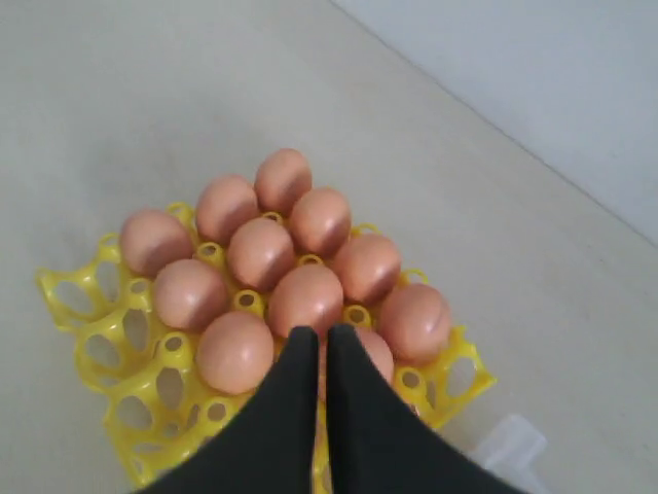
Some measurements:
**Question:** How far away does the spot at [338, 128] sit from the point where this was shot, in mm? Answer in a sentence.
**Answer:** The distance between the lens and the spot at [338, 128] is 512 millimeters.

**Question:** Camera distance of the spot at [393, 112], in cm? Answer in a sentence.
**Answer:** The z-distance from the camera to the spot at [393, 112] is 53.4 centimeters.

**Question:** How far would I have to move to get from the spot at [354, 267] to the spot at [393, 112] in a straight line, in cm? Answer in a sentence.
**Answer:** Going straight from the spot at [354, 267] to the spot at [393, 112] covers 26.5 centimeters.

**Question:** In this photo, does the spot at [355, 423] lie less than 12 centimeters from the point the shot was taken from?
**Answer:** yes

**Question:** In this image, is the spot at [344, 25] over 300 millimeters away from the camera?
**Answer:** yes

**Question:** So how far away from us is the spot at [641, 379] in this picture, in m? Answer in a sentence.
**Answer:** The z-distance from the camera to the spot at [641, 379] is 0.352 meters.

